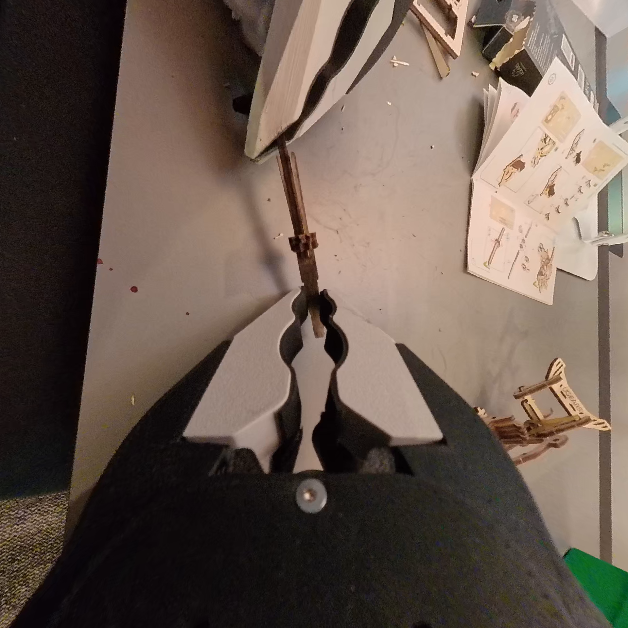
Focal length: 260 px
So which is further, the toothed wheel located at x=302, y=243 or the open instruction booklet located at x=530, y=190?
1) the open instruction booklet
2) the toothed wheel
-> 1
What depth would a depth sensor at the camera report for the point at x=501, y=60?
1) 15.3 in
2) 10.0 in
-> 2
Is the shaft located at x=292, y=200 farther from the camera than the partly built wooden model located at x=543, y=421?
1) Yes
2) No
-> 2
What's the 3D distance the shaft located at x=292, y=200 to the partly built wooden model located at x=543, y=421?
1) 9.8 in
2) 6.1 in
3) 3.7 in
4) 16.0 in
-> 1
Which is farther from the spot the photo was taken from, the black box located at x=516, y=58 or the point at x=558, y=353?
1) the black box located at x=516, y=58
2) the point at x=558, y=353
-> 2
distance camera the point at x=405, y=128
1) 2.5 in
2) 5.4 in
3) 3.7 in
4) 7.9 in
-> 4
Identify the one closer to the camera: the point at x=485, y=146 or the point at x=65, y=323.
1) the point at x=65, y=323
2) the point at x=485, y=146
-> 1
Seen from the camera, which is farther off, the point at x=467, y=416 or the point at x=442, y=335?
1) the point at x=467, y=416
2) the point at x=442, y=335
-> 2
